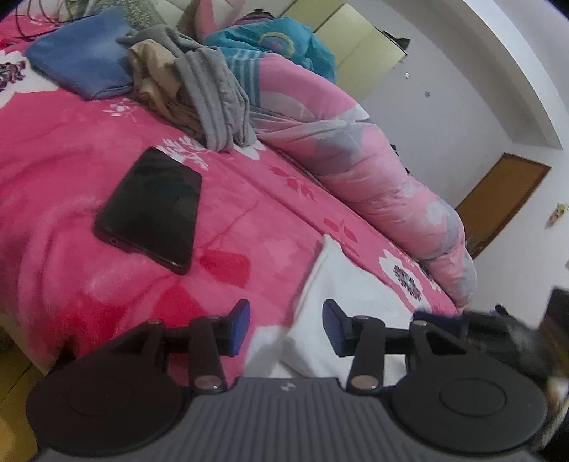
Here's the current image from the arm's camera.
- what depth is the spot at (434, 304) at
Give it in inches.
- About 29.2 inches.
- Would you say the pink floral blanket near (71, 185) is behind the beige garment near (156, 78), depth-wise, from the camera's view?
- No.
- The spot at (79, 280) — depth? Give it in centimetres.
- About 11.0 centimetres.
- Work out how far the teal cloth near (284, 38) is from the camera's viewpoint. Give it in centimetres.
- About 67.4 centimetres.
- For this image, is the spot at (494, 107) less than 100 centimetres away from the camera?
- No.
